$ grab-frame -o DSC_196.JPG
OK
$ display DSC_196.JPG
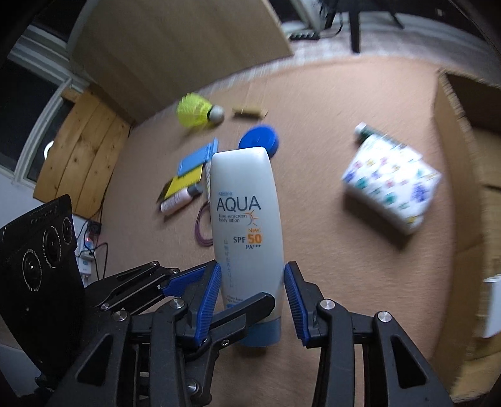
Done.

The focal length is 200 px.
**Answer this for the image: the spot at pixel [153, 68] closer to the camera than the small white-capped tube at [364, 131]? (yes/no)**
no

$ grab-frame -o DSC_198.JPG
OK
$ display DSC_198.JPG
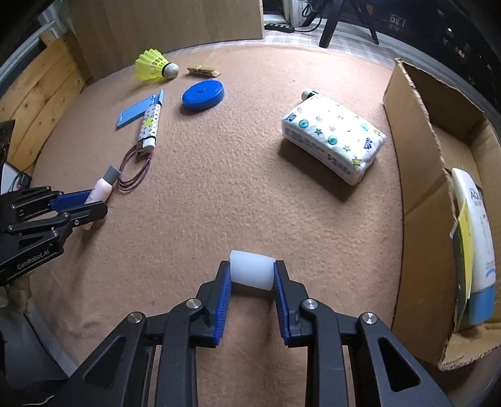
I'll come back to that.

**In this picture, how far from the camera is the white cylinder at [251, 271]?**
4.5 in

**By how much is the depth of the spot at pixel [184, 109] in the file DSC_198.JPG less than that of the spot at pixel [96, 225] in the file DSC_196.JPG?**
10.0 in

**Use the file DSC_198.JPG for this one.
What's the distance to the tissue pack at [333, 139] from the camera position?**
5.0 in

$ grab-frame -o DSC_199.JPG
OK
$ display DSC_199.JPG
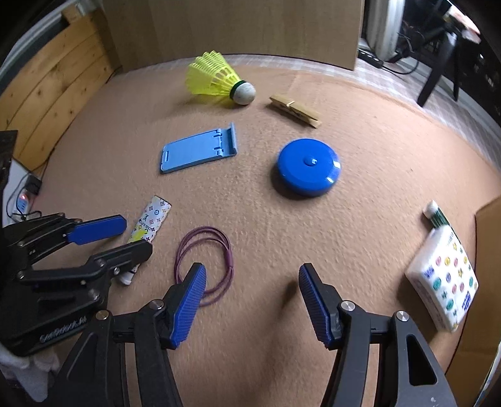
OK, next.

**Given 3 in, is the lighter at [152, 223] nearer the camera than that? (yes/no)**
no

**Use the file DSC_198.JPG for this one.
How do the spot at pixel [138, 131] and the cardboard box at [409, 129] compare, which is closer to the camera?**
the cardboard box at [409, 129]

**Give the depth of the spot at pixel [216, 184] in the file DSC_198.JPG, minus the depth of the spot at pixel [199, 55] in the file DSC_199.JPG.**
-5.4 in

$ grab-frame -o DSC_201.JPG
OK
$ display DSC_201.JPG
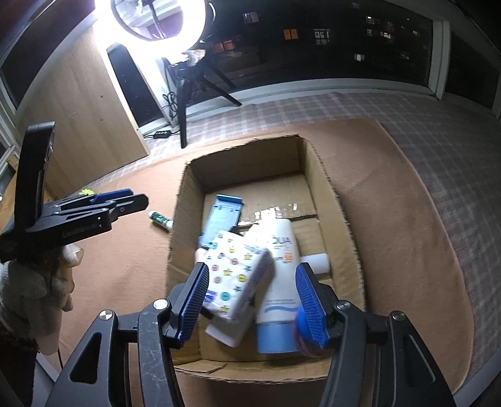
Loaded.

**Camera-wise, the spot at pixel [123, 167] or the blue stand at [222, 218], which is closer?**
the blue stand at [222, 218]

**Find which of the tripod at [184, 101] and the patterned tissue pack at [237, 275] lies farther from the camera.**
the tripod

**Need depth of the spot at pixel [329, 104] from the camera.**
15.9 in

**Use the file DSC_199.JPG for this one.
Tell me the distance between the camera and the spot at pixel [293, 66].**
9.2 in

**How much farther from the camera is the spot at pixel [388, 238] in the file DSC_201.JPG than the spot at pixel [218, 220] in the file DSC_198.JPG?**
2.1 in

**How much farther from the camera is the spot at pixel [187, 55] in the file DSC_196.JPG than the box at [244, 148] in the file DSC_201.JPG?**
2.5 in

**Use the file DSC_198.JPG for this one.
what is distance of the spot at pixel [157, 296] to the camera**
5.1 in

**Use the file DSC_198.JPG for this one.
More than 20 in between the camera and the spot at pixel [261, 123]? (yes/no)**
no

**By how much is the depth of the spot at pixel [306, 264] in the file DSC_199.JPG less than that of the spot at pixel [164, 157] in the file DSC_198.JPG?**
2.8 in

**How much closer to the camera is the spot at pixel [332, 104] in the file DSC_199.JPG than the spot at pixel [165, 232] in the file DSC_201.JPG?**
4.0 in

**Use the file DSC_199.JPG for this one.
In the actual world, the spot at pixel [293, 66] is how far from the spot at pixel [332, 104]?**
4.1 in

